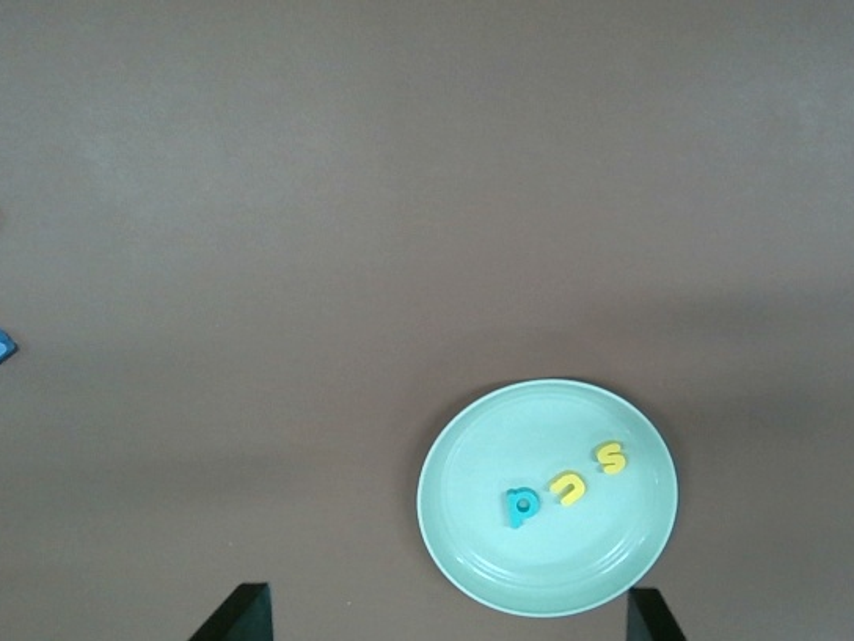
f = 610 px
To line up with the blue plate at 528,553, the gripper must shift right.
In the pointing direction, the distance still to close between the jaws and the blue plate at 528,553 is 319 mm.
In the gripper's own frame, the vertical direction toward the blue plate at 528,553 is down.
